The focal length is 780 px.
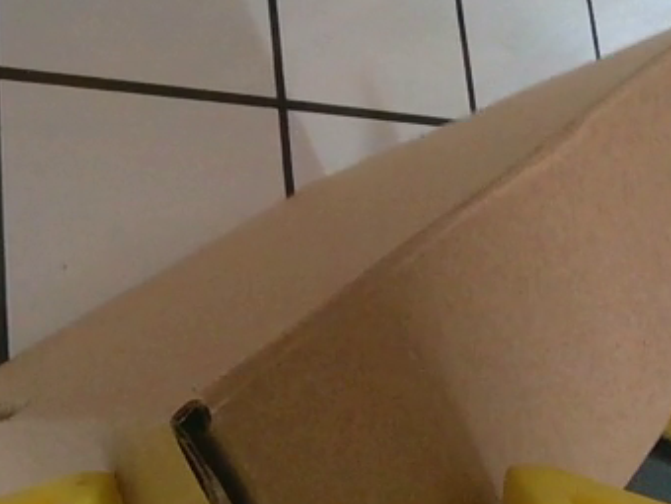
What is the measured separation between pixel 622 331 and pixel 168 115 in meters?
0.169

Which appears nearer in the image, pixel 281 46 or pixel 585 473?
pixel 585 473

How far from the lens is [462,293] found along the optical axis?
3.89 inches

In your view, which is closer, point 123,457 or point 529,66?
point 123,457

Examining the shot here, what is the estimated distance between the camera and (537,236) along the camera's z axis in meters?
0.112

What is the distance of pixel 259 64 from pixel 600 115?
0.167m

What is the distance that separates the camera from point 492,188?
0.359 ft

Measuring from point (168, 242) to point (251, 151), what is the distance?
4.6cm

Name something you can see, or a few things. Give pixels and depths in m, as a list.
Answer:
- folded wall [456,336]: 0.097 m

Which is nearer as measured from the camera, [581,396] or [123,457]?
[123,457]

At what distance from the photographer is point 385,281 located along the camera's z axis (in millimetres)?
91

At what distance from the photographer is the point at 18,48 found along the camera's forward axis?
0.221m

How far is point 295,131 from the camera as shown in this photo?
278 millimetres

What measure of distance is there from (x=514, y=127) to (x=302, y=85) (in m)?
0.151

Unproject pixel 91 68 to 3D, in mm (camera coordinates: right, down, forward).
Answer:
(-75, -56, 234)

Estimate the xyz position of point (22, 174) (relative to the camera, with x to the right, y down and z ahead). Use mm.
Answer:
(-89, -22, 217)

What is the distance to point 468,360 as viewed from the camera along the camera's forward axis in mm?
97

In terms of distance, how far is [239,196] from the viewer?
0.260 m
